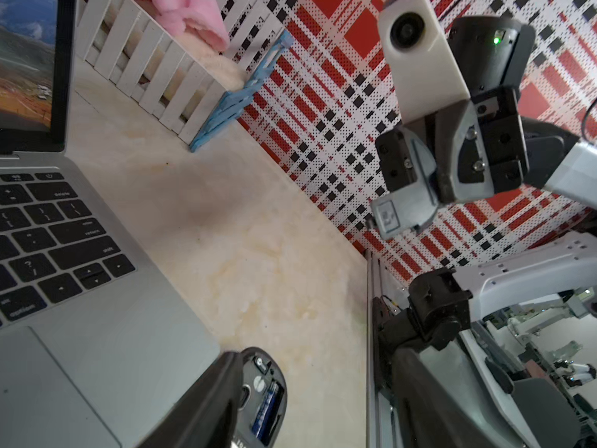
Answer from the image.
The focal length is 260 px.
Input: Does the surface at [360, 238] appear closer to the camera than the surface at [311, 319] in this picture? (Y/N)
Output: N
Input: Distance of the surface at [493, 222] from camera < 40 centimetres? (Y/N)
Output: N
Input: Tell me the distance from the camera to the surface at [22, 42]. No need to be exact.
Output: 19 centimetres, roughly.
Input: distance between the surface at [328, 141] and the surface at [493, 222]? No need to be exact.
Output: Approximately 45 centimetres.
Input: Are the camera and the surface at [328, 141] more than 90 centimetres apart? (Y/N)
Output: N
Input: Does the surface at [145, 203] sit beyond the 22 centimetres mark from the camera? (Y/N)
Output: Y
